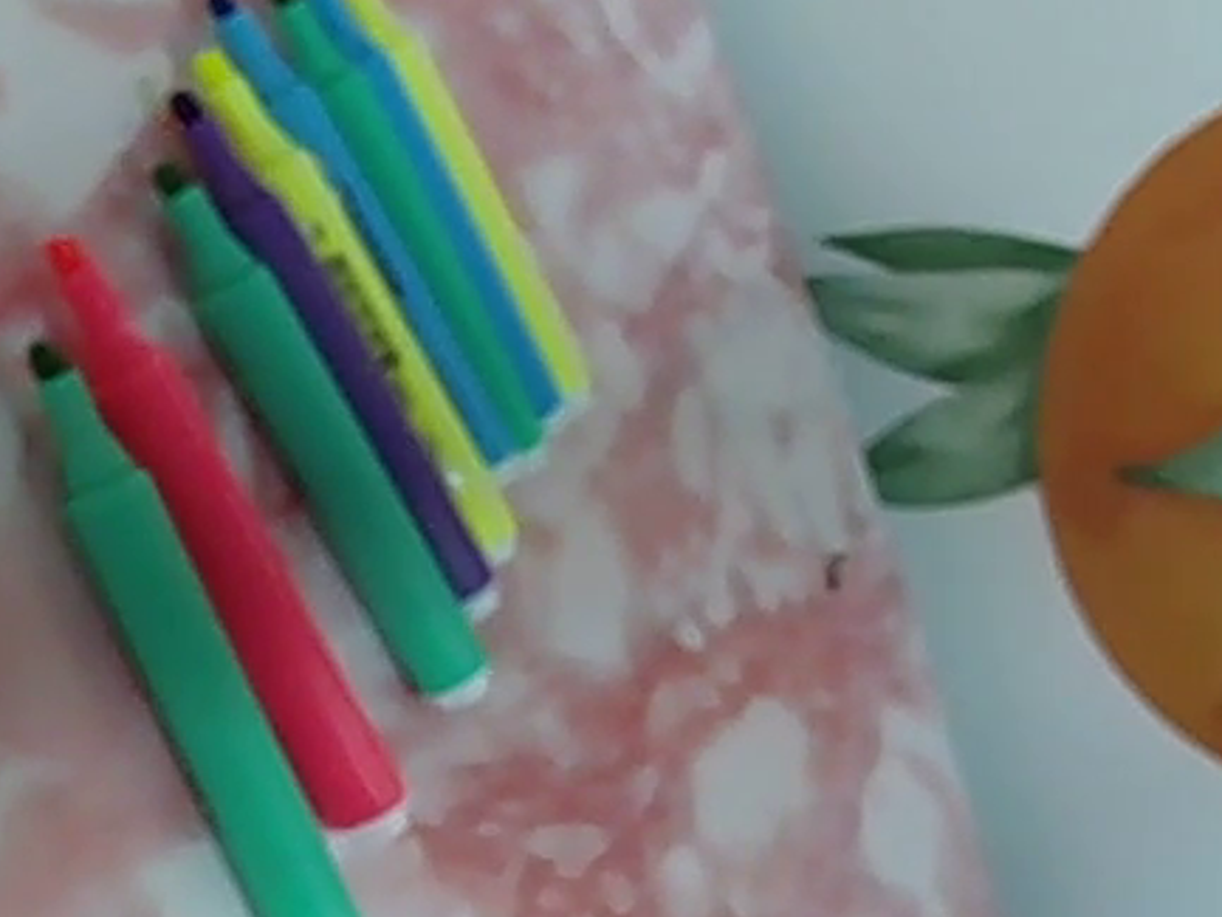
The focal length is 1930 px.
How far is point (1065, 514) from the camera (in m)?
0.66
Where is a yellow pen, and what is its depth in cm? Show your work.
Pixel: (277, 159)
Edges: (211, 52), (516, 547)
Apparent size = √((516 − 211)² + (547 − 52)²) = 581 px
Physical size ≈ 12.0 cm
Depth = focal length × physical size / apparent size = 1930 × 12.0 / 581 = 39.9 cm
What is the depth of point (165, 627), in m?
0.32
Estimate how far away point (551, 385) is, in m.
0.43
